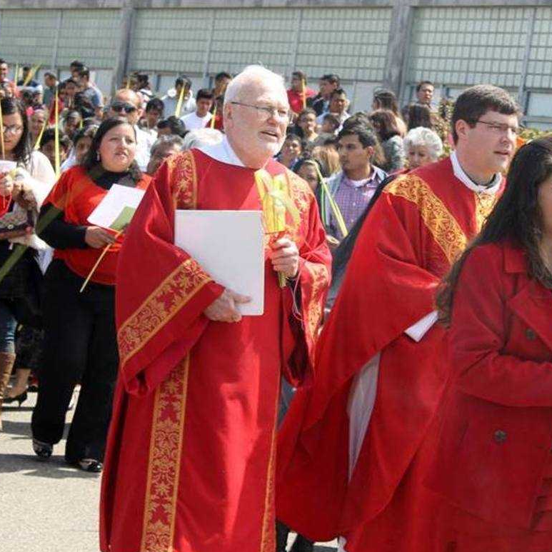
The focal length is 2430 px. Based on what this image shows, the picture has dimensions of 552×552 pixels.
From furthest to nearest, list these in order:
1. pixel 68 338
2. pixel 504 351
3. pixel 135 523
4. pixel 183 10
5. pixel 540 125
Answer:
pixel 183 10, pixel 540 125, pixel 68 338, pixel 135 523, pixel 504 351

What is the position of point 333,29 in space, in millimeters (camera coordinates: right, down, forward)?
(835, -3601, 35530)

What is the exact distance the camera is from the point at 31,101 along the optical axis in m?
27.3

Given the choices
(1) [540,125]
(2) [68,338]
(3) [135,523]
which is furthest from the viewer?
(1) [540,125]

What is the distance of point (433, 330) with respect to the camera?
30.9 feet

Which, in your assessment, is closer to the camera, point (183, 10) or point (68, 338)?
point (68, 338)

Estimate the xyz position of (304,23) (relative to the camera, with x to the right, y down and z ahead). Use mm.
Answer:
(430, -3808, 36616)

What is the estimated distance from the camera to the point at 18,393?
16.1 meters

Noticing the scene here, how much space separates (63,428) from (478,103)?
487 centimetres

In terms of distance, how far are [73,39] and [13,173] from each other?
32306mm

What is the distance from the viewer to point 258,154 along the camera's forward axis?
29.6 feet

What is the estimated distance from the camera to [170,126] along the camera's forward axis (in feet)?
70.4

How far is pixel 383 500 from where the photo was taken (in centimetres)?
939

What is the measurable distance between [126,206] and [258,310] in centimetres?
400

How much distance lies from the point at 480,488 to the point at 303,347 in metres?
2.13

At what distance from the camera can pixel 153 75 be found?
4202 cm

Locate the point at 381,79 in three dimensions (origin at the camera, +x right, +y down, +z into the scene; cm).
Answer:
(144, -268, 3321)

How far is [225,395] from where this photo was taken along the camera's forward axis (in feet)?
28.6

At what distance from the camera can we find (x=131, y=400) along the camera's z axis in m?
9.02

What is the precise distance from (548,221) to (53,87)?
2715 centimetres

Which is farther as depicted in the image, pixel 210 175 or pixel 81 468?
pixel 81 468

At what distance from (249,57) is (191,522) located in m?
30.4

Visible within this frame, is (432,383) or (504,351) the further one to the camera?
(432,383)
